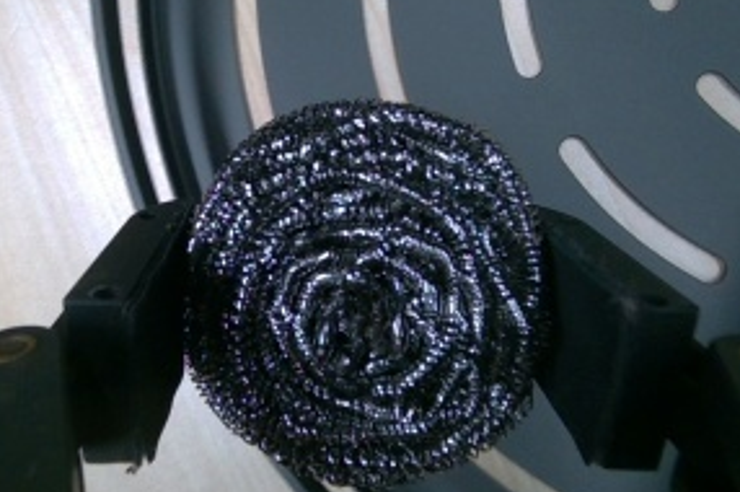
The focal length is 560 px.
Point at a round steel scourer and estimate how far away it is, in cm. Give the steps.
Pixel: (366, 330)
Opposite edges: (192, 293), (539, 293)
Apparent size = 539 - 192 = 347 px
Physical size ≈ 4.4 cm
Distance = focal length × physical size / apparent size = 560 × 4.4 / 347 = 7.1 cm
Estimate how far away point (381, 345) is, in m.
0.069
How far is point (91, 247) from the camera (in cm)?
18.4
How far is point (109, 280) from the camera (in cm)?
6.4
